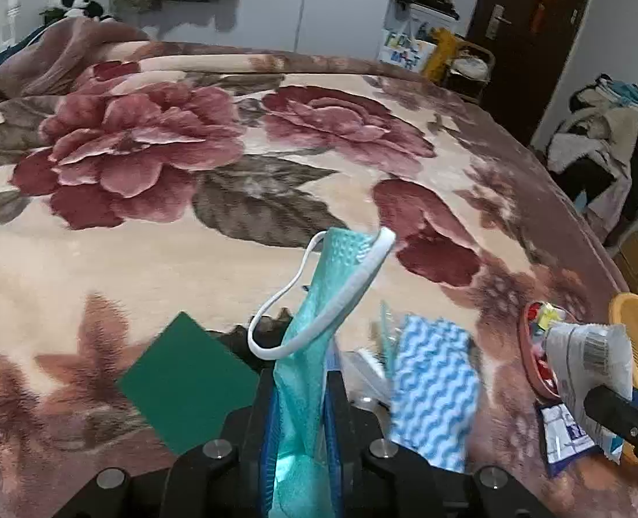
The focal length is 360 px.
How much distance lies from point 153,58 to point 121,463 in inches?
37.73

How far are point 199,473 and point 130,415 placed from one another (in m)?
0.261

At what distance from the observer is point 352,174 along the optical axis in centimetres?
60.3

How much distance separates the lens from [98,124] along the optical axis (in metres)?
0.640

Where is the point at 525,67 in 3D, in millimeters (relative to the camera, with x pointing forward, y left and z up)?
(1926, -1438, 1373)

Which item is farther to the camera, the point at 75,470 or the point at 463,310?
the point at 463,310

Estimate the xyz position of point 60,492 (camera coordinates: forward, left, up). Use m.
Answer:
(0.184, 0.211, -0.185)

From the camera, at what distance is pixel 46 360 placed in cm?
26.6

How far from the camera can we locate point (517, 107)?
2.139 metres

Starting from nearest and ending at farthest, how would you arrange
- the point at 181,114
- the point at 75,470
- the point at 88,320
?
1. the point at 75,470
2. the point at 88,320
3. the point at 181,114

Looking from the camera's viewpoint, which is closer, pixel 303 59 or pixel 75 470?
pixel 75 470

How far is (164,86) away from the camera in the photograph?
75.4 centimetres

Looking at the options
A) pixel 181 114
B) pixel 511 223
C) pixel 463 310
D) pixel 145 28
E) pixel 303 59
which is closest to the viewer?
pixel 463 310

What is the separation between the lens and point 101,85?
0.703 meters

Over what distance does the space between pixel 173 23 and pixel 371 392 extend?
1793 millimetres

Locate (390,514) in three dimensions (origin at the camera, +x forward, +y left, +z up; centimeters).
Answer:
(5.8, -1.5, -5.2)

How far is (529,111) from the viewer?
2.155 meters

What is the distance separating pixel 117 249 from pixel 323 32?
5.035 feet

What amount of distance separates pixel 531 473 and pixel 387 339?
0.223 metres

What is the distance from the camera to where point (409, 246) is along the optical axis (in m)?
0.500

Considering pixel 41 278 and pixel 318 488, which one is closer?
pixel 318 488

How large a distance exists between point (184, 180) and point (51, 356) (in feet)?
1.184

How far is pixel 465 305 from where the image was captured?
0.412 metres
